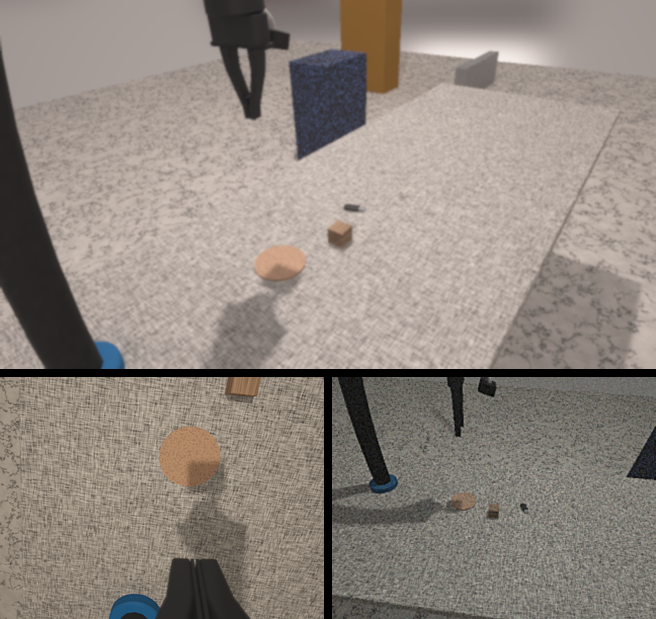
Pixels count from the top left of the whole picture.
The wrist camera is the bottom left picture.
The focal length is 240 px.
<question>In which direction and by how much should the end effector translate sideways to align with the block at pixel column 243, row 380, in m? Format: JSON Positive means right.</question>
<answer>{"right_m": 0.074}</answer>
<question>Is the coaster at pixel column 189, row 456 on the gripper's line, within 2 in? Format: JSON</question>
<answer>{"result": true}</answer>
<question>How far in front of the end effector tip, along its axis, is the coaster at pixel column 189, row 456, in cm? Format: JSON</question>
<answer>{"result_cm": 24.6}</answer>
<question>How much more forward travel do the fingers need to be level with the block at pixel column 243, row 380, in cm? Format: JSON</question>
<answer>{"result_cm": 22.1}</answer>
